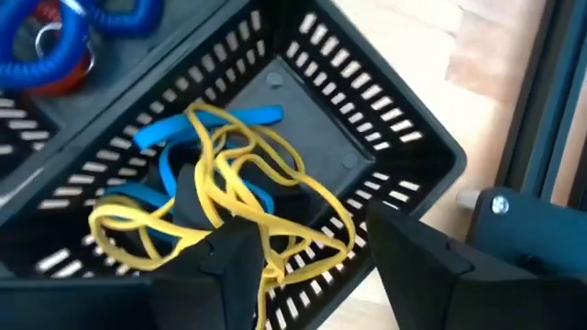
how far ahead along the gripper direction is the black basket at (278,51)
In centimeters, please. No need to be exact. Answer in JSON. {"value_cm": 8}
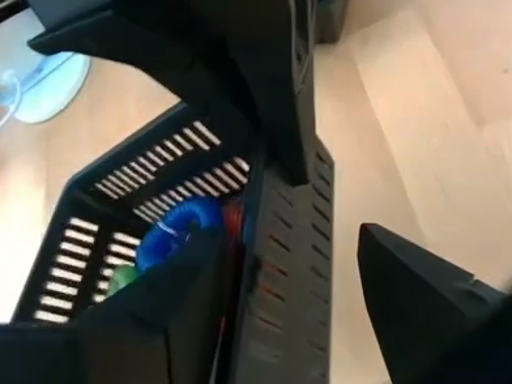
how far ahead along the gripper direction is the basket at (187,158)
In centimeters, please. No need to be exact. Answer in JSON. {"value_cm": 8}
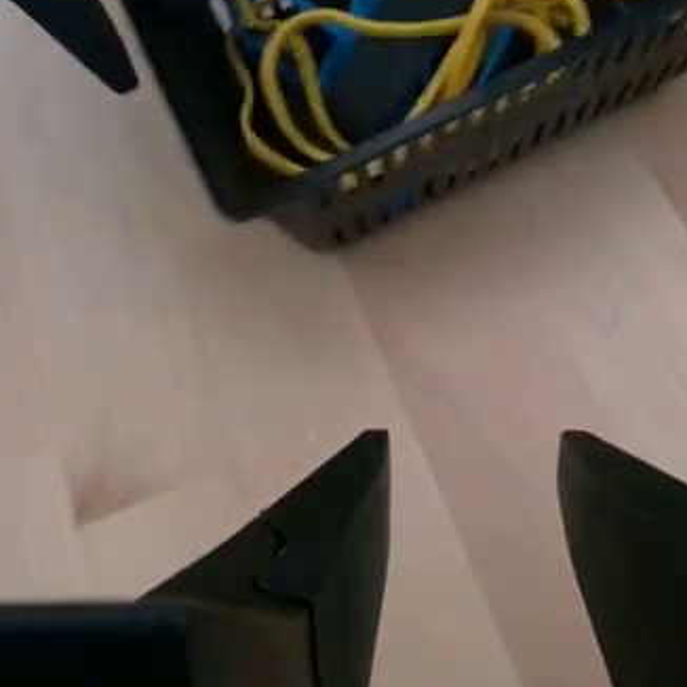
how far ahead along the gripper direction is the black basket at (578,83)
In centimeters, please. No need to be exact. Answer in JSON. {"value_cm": 9}
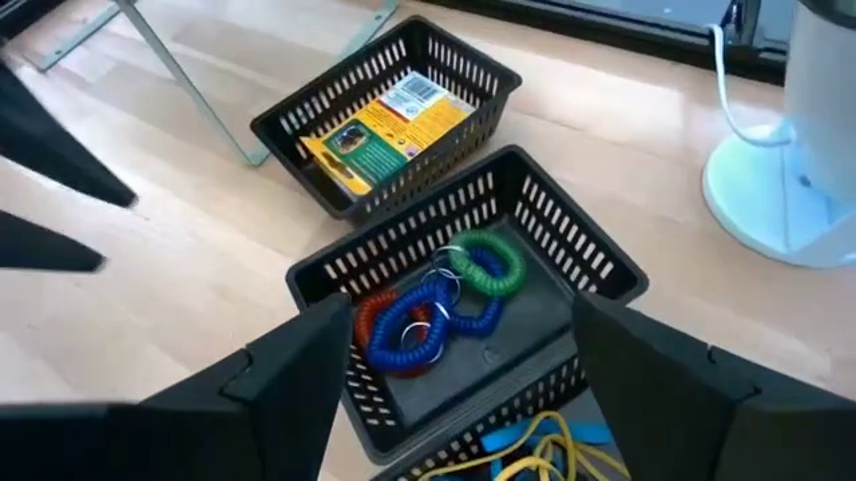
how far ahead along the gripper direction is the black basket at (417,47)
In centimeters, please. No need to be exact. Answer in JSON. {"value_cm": 28}
